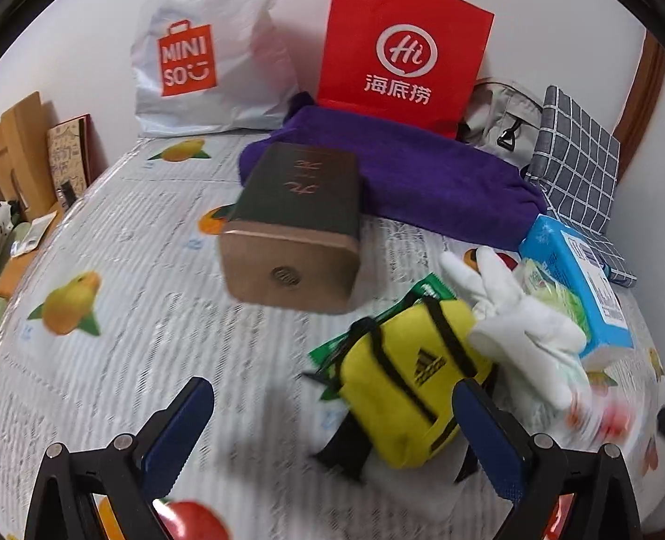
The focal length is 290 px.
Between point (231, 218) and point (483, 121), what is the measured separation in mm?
449

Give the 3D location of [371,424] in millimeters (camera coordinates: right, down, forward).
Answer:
(18, 70, 117)

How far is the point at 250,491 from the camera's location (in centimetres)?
11.0

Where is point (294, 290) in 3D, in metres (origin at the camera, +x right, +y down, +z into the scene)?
(-0.023, 0.012, 0.175)

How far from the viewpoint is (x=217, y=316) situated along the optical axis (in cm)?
17.7

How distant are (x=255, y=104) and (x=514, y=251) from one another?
14.61 inches

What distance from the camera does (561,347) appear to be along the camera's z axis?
12.5 centimetres

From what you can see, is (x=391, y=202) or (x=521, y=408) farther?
(x=391, y=202)

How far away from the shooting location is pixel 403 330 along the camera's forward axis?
14.9 cm

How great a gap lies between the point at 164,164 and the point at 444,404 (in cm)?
37.1

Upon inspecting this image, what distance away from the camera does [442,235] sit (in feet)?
0.897

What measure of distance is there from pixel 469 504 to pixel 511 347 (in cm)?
9.9

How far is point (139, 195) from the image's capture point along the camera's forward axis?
25.2cm

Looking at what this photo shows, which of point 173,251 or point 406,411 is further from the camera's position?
point 173,251

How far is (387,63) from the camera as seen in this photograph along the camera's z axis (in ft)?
1.067

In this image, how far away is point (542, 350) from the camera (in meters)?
0.127

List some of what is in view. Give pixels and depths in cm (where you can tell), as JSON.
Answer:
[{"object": "small yellow bag", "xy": [409, 384], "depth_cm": 13.3}, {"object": "blue tissue box", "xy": [581, 282], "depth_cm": 18.5}, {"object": "white glove", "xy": [516, 319], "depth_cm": 13.9}, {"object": "blurred printed sachet", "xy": [590, 412]}, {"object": "checked cloth", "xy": [577, 160]}, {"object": "white plastic bag", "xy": [198, 58]}]

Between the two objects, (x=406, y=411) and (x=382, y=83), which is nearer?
(x=406, y=411)
